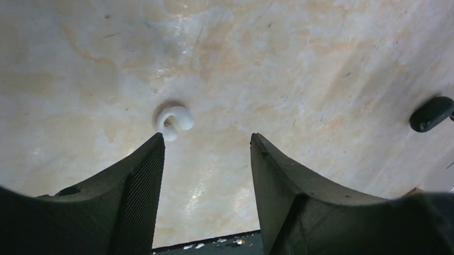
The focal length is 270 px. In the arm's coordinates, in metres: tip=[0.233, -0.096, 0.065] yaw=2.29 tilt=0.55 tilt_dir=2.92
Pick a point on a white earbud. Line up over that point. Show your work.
White earbud: at (177, 111)
Spot straight below the gripper: (174, 96)
Offset right in the image ~ 0.001 m
Offset up in the image ~ -0.013 m
Image right, in the arm's axes = (cos(yaw), sin(yaw)) = (cos(2.29), sin(2.29)) = (-0.659, 0.752)
Image up, in the arm's axes = (-sin(yaw), cos(yaw)) = (-0.752, -0.659)
Move = offset right * image right + offset up * image up = 0.001 * (-0.659, 0.752) + (-0.013) * (-0.752, -0.659) = (0.009, 0.009) m
New position = tip + move = (0.233, -0.096) + (0.009, 0.009) = (0.242, -0.087) m
Distance to move = sqrt(0.009**2 + 0.009**2) = 0.013 m
Lined up to begin with (within 0.02 m)? 0.013 < 0.02, so yes
